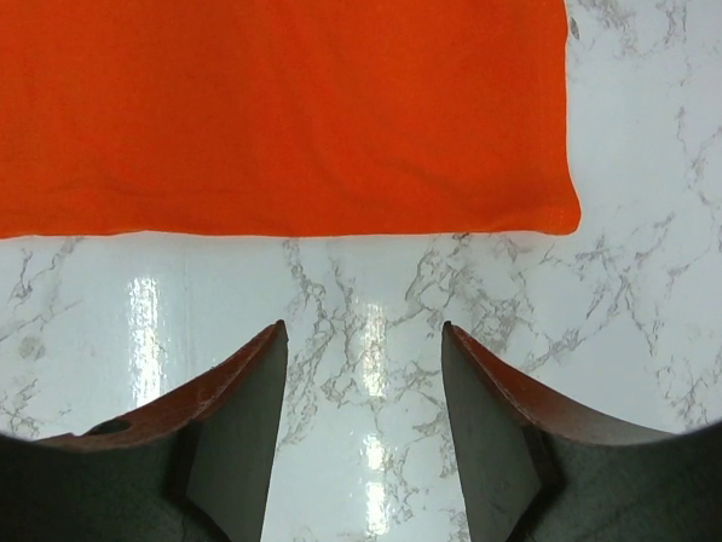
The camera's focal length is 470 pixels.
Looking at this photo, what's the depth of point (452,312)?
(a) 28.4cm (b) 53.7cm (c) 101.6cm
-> a
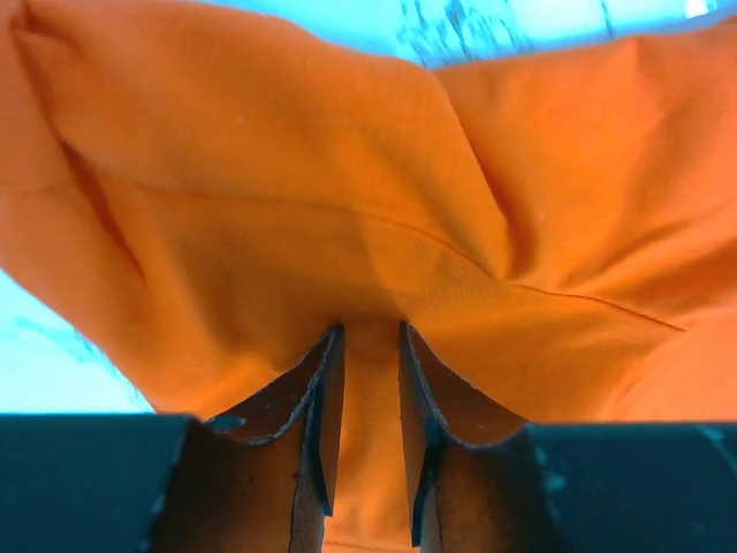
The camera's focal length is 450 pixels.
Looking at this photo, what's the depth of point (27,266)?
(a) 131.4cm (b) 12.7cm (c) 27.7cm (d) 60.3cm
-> b
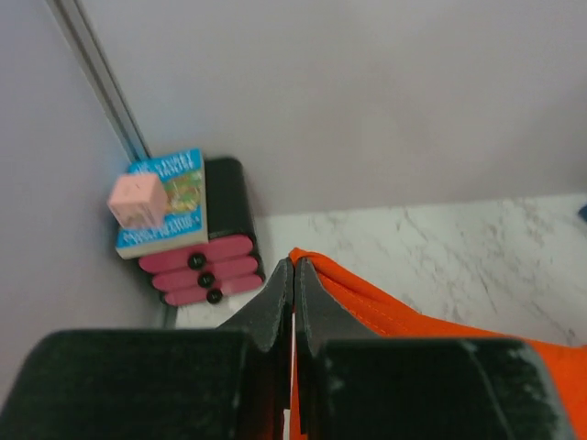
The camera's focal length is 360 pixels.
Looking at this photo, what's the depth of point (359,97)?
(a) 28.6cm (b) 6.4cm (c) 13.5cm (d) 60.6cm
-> d
